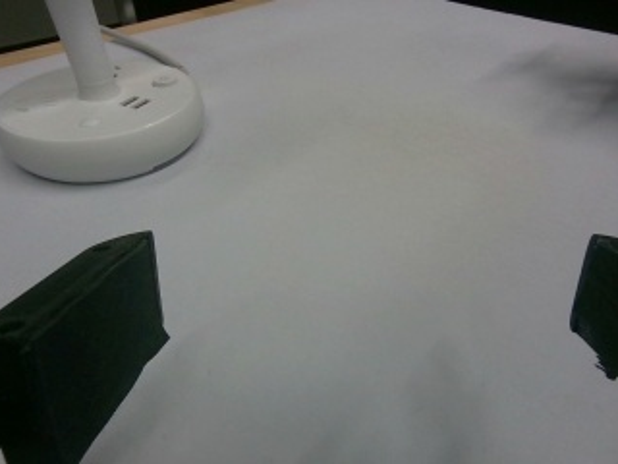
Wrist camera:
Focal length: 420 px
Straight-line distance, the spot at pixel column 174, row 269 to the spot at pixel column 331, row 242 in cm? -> 7.4
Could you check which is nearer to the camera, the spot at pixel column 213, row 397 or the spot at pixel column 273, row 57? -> spot at pixel column 213, row 397
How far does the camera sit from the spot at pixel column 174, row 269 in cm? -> 19.1
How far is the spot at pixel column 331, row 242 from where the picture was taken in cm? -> 20.7
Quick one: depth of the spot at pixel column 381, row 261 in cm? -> 19.8
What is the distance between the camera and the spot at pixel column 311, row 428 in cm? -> 13.9
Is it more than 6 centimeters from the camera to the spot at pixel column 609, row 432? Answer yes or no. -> Yes
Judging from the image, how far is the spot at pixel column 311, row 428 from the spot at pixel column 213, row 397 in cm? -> 3.6
